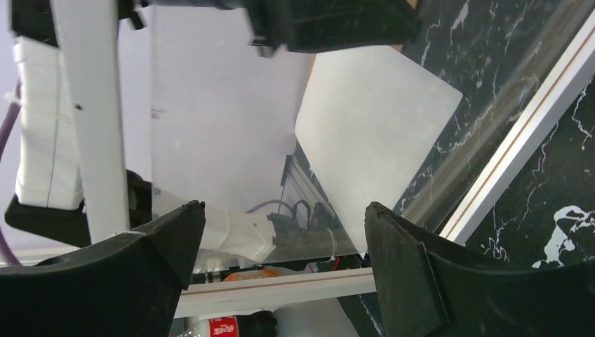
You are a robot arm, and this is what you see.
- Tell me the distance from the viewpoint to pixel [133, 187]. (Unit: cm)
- 38.2 cm
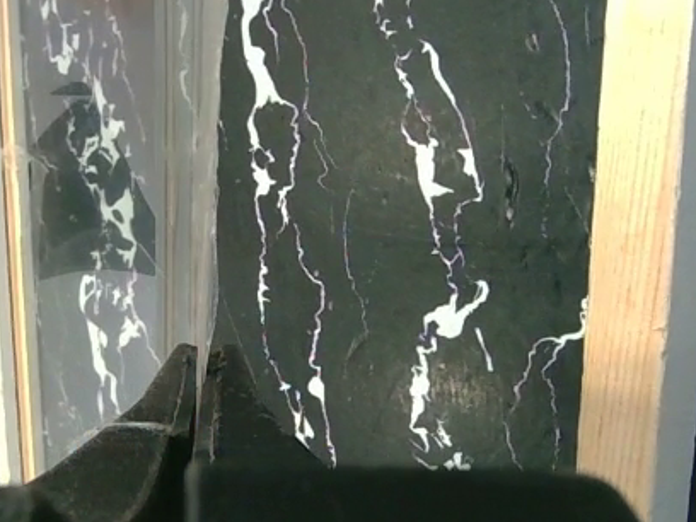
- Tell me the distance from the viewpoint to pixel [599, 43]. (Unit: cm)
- 16.7 cm
